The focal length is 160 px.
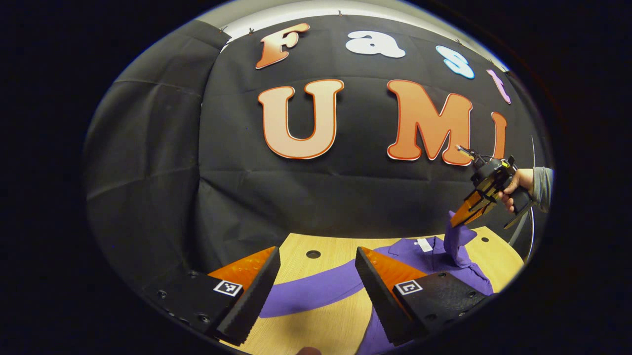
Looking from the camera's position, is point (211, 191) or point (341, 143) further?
point (211, 191)

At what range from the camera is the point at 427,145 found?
44.6 cm

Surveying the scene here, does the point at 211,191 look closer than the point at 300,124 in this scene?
No

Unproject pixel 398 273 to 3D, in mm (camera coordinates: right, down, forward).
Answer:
(61, 77, 85)

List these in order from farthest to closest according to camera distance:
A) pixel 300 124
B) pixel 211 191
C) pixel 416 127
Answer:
1. pixel 211 191
2. pixel 300 124
3. pixel 416 127

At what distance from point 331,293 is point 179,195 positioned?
2.422 feet

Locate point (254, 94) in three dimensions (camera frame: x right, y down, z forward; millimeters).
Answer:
(-262, -430, 550)

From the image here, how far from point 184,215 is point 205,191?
7.32 inches

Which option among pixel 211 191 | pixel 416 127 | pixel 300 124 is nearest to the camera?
pixel 416 127

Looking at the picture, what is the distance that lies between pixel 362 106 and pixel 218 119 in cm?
63.4

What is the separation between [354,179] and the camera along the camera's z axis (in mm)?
575

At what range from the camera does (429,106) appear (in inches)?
15.40

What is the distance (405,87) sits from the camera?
0.396m

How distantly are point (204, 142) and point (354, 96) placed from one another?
71.2 cm

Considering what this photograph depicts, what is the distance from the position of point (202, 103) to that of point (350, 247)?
3.519 ft

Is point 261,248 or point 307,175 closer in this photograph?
point 307,175

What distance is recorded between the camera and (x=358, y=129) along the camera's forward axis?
1.655ft

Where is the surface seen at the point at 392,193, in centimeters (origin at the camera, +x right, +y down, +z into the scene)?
(29.9, 5.0, 55.4)

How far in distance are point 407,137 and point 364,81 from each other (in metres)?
0.275

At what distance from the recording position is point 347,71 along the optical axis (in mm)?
440

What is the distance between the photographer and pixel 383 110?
1.496 ft

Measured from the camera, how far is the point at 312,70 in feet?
1.540

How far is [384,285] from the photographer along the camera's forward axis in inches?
2.93
